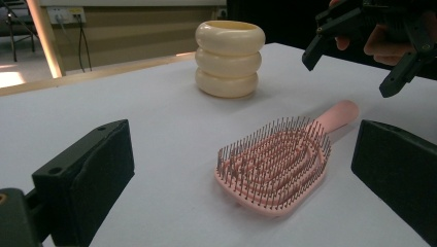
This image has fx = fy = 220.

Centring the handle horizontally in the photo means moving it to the left.
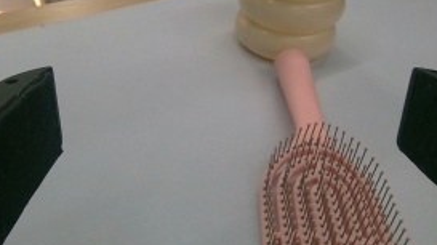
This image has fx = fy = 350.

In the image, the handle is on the right.
